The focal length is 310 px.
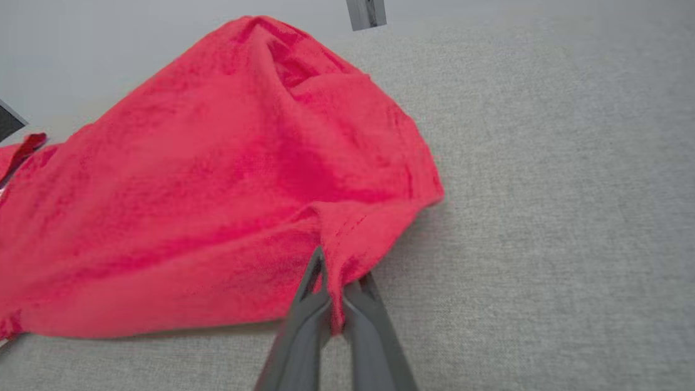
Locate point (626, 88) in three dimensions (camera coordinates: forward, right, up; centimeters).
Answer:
(19.5, 16.9, 6.5)

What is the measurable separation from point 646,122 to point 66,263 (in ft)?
1.191

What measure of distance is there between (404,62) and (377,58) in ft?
0.097

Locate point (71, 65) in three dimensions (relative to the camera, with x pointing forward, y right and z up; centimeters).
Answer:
(69.8, -63.8, 30.3)

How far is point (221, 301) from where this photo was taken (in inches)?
5.96

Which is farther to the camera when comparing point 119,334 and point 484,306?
point 119,334

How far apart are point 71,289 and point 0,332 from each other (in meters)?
0.051

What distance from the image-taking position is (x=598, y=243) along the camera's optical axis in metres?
0.138

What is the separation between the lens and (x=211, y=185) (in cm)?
20.6

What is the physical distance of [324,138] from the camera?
0.184 meters

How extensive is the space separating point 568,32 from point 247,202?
0.270 meters

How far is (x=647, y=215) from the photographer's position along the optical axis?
0.464ft

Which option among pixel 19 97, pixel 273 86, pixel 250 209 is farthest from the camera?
pixel 19 97

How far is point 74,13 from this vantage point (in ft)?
2.010

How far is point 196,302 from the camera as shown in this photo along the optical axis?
0.154m

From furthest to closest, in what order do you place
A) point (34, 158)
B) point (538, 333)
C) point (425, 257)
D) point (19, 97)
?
point (19, 97)
point (34, 158)
point (425, 257)
point (538, 333)

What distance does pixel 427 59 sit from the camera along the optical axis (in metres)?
0.264

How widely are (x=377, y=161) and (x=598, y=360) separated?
12.7 cm

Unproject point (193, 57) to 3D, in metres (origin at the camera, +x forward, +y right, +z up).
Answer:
(0.274, -0.135, 0.120)

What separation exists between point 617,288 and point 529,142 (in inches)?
3.47

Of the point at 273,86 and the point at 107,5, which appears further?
the point at 107,5

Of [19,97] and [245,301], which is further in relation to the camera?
[19,97]

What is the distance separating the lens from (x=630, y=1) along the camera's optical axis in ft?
0.868
